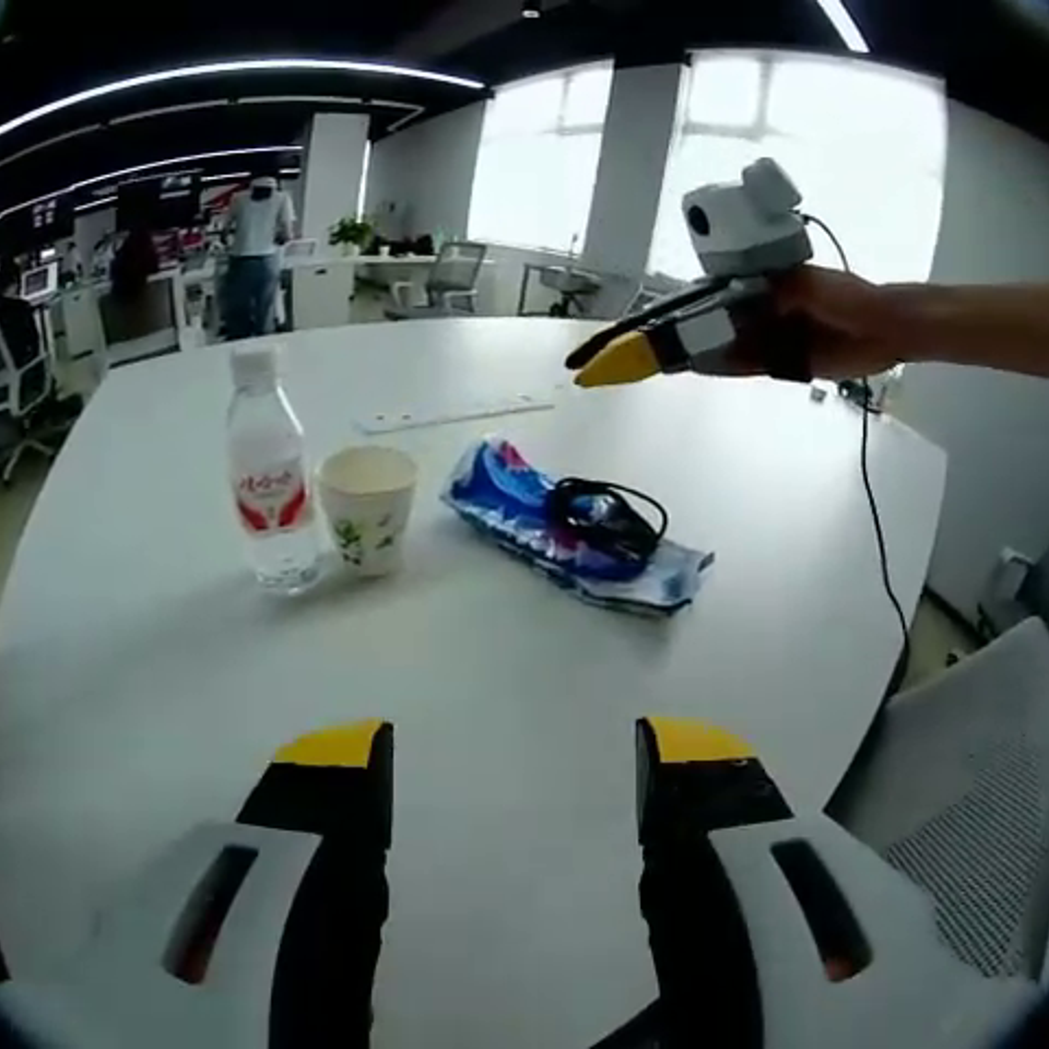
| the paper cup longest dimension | 94 mm |
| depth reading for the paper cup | 306 mm |
